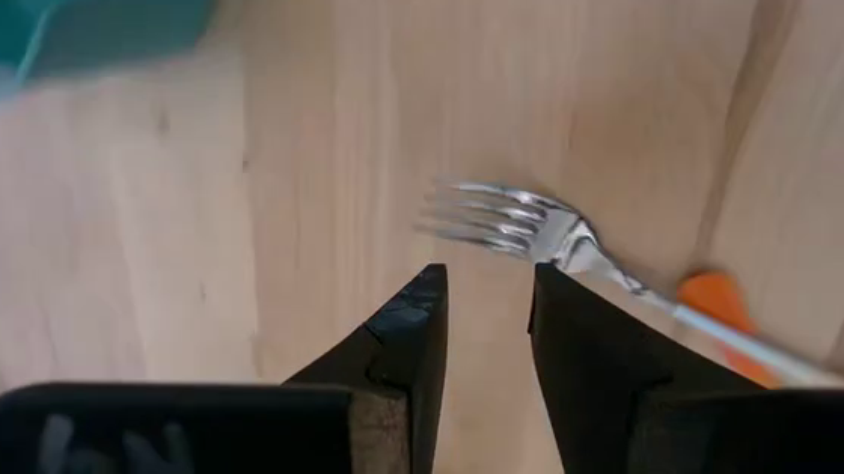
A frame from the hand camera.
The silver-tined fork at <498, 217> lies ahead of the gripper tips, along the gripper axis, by 7.5 cm.
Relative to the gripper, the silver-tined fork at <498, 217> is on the right.
